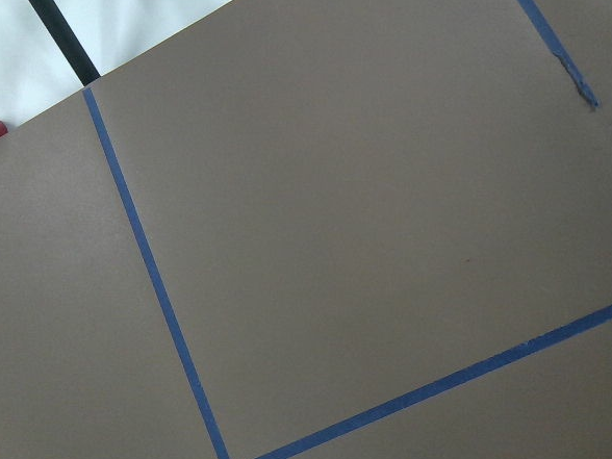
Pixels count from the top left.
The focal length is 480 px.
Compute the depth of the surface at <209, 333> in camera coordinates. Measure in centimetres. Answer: I'd say 43.9 cm.
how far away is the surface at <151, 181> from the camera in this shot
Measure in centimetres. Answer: The camera is 47.2 cm from the surface at <151, 181>.
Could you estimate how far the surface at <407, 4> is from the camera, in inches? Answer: Looks like 17.0 in.
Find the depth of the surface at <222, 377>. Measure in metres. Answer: Somewhere near 0.431 m.
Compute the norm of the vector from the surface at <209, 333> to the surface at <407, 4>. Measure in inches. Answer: Roughly 13.6 in in a straight line.
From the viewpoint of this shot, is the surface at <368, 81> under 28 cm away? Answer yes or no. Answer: No
